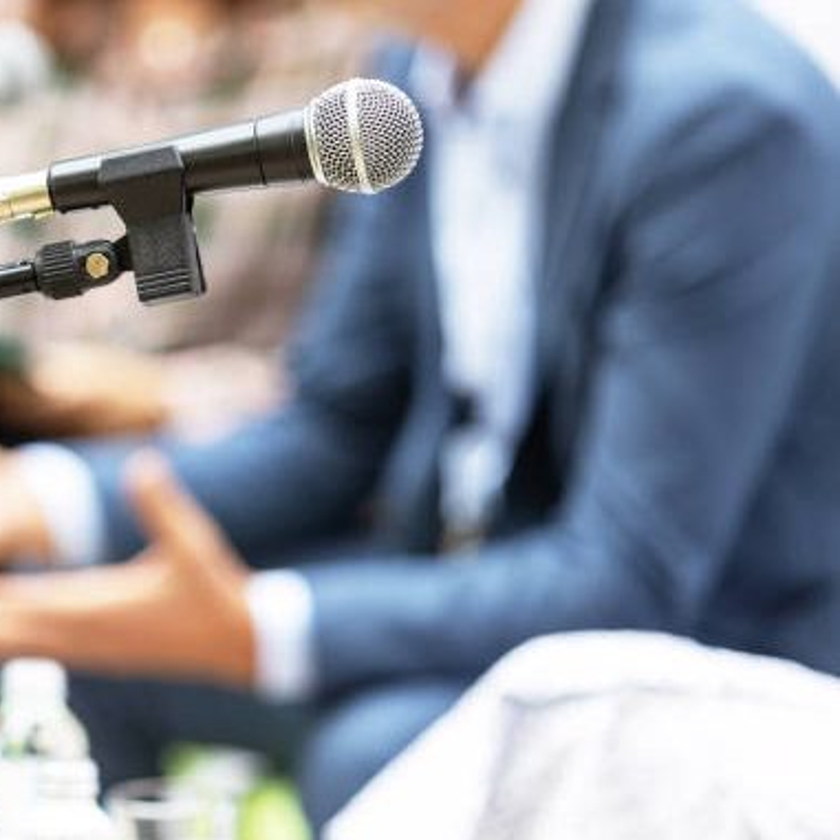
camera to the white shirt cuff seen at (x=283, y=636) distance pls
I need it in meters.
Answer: Roughly 1.881 m.
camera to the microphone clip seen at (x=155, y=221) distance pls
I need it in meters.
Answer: Roughly 1.336 m.
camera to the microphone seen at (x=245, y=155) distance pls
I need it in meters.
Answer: Roughly 1.317 m.
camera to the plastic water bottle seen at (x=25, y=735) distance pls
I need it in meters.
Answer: Roughly 1.733 m.
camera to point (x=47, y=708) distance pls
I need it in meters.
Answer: Roughly 1.716 m.
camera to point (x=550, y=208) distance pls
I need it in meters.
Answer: Roughly 1.934 m.
